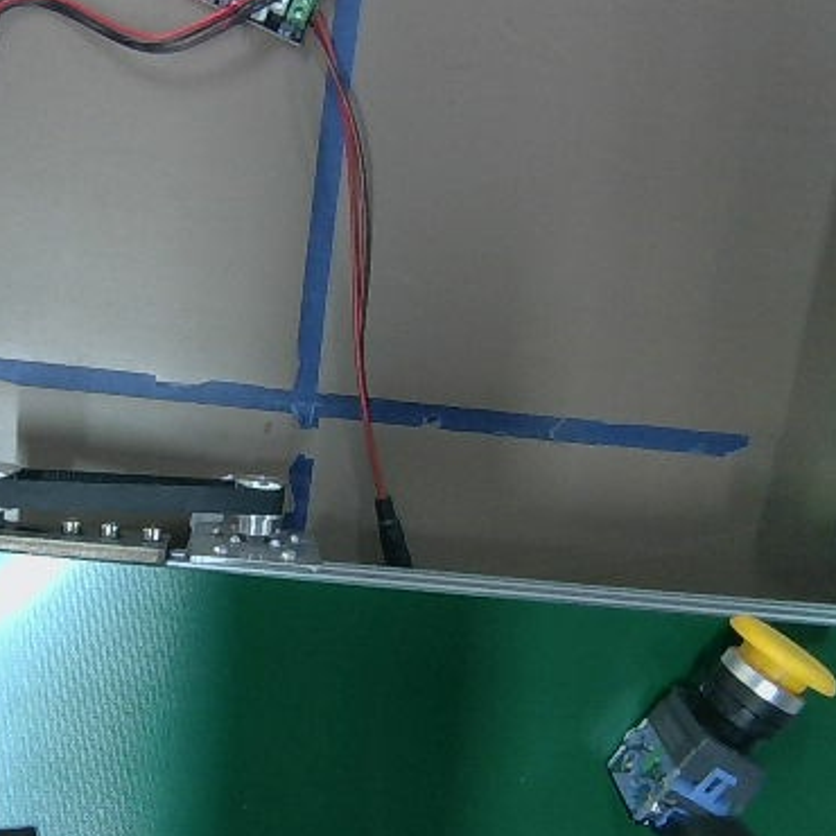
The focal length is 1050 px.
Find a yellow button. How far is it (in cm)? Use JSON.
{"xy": [769, 651], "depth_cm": 35.2}
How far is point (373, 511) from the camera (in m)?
0.437
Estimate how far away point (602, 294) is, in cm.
42.5
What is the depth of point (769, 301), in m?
0.426
